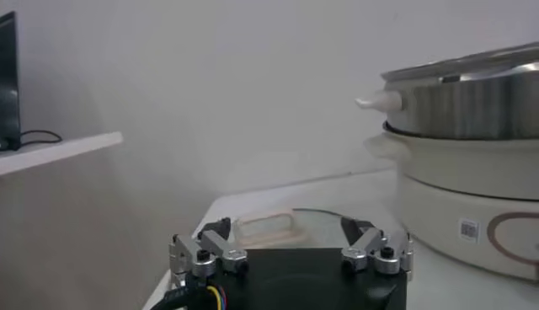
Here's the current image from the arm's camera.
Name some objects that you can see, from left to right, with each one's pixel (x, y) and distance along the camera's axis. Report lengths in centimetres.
1. white wall shelf: [29, 157]; 32.2 cm
2. white electric cooker: [461, 134]; 26.4 cm

